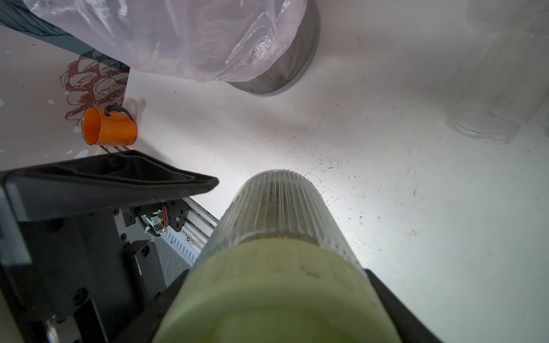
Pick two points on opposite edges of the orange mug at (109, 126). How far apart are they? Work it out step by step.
True size: about 9.4 cm
Edge pixels: (109, 105), (109, 145)
Apparent size = 145 - 105 = 40 px
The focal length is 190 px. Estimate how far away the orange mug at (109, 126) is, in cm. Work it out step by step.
Distance from the camera = focal length * true size / apparent size = 190 * 9.4 / 40 = 44.6 cm
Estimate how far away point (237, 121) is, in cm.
39.6
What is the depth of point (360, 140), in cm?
30.3
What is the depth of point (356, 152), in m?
0.306
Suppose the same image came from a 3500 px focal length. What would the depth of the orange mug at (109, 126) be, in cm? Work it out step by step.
Distance from the camera = focal length * true size / apparent size = 3500 * 9.4 / 40 = 822.5 cm
